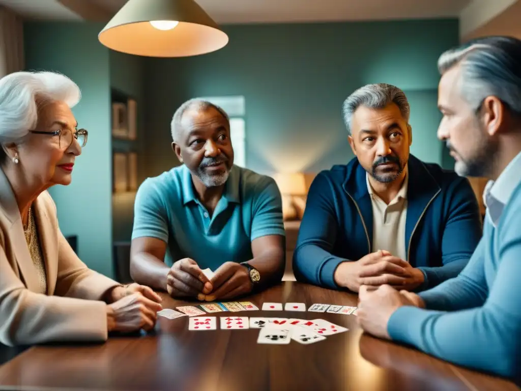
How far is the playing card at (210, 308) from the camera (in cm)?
150.7
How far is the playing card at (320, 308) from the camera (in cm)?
149.0
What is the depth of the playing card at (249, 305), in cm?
152.3
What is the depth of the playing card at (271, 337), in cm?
121.6
